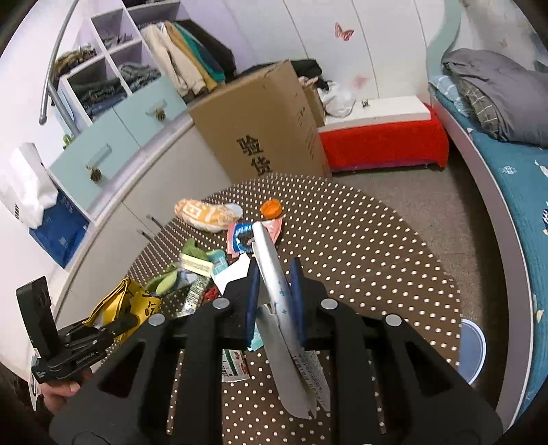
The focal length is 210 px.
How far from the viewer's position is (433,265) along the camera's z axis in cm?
16.3

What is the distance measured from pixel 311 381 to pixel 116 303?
0.216m

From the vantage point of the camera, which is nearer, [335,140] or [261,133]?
[261,133]

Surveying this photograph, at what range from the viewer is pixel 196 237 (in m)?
0.354

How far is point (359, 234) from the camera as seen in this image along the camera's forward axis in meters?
0.228

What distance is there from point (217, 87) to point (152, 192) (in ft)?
2.187

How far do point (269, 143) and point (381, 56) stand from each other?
959mm

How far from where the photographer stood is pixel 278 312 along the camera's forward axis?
0.096 metres

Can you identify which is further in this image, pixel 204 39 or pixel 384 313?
pixel 204 39

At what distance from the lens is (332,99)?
1.073 meters

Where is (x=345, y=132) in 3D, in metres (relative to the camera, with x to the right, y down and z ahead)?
(0.393, -0.439, 1.081)

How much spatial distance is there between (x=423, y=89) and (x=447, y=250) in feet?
3.363

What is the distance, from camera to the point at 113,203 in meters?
0.589

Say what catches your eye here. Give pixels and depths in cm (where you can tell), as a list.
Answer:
- blue-and-pink biscuit wrapper (241, 236): 28.3 cm
- flattened red-and-white carton (277, 308): 9.7 cm
- orange-and-white snack bag (205, 213): 32.4 cm
- orange cap (271, 208): 30.5 cm
- pale blue basin (474, 349)

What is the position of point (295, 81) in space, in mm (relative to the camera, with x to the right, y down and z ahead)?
(92, -612, 862)

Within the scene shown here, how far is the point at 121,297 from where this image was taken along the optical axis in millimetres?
173

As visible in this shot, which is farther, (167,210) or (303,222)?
(167,210)

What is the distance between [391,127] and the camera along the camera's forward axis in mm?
956
